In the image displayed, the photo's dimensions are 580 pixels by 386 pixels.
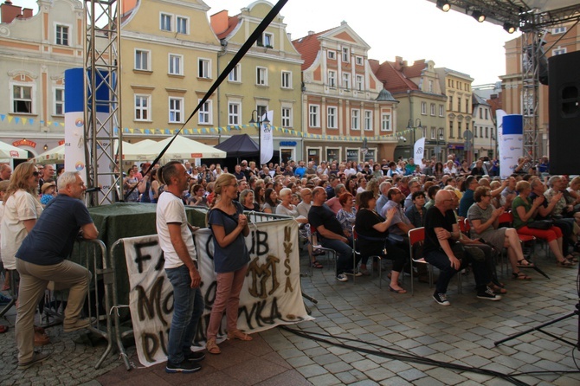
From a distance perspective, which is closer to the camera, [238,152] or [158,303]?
[158,303]

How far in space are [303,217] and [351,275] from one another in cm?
148

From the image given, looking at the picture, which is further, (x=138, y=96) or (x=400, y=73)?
(x=400, y=73)

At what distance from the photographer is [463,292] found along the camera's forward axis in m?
6.99

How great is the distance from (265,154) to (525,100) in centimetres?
998

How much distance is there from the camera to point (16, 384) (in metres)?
4.21

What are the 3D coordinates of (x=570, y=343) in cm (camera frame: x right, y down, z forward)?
(268, 144, 455)

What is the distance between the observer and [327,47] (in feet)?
137

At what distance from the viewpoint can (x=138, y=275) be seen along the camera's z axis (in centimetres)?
462

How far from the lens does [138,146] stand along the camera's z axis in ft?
58.7

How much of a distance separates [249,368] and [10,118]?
26637 mm

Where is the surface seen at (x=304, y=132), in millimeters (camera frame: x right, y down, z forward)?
(1176, -4954, 39219)

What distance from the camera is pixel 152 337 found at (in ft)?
15.5

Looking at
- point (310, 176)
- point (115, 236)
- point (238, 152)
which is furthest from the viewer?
point (238, 152)

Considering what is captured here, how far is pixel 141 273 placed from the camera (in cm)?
465

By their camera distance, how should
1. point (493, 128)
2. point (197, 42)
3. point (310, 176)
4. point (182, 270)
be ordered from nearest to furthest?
1. point (182, 270)
2. point (310, 176)
3. point (197, 42)
4. point (493, 128)

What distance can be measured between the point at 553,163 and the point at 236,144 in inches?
754

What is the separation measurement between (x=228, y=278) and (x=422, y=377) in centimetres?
206

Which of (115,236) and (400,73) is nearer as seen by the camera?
(115,236)

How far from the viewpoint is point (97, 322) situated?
497 centimetres

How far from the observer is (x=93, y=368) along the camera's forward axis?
4.49 metres

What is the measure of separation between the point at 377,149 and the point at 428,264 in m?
40.8

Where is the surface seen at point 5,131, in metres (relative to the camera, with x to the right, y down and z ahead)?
(-15.36, -3.34, 25.73)
